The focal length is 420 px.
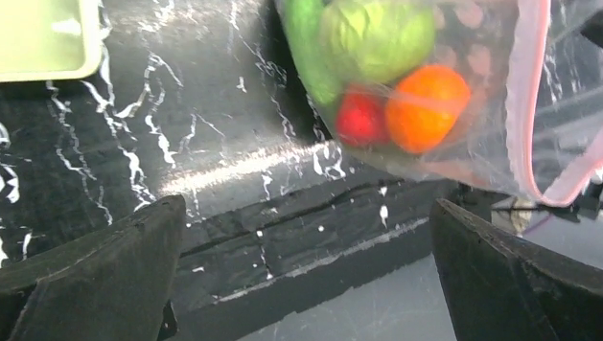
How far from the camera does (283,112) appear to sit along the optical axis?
46.5cm

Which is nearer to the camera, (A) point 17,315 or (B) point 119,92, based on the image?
(A) point 17,315

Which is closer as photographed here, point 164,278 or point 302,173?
point 164,278

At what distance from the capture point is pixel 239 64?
0.44 metres

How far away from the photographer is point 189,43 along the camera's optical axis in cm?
41.4

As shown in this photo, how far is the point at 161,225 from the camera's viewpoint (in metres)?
0.13

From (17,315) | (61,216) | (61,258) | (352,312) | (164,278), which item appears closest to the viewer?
(17,315)

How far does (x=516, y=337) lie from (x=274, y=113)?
0.39 meters

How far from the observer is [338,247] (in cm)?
52.4

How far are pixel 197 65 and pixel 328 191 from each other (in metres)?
0.21

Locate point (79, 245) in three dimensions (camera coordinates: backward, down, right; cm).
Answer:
(-9.9, 1.8, -5.2)

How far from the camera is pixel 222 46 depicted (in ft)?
1.40

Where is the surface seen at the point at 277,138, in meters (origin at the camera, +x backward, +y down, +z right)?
(-0.468, -0.036, -0.027)

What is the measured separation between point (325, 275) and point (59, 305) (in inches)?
18.13

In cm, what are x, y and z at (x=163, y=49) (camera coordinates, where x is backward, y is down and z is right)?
(-40.6, -11.9, -13.6)

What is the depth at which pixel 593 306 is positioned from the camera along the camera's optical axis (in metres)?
0.06

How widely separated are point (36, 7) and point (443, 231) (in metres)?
0.39

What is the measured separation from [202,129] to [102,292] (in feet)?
1.16

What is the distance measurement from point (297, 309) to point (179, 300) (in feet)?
0.47

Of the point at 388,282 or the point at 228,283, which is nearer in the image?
the point at 228,283

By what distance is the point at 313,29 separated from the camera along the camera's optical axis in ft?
1.15

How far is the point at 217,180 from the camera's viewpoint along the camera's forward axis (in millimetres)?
449

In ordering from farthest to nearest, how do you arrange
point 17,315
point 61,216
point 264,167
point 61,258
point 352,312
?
point 352,312 → point 264,167 → point 61,216 → point 61,258 → point 17,315
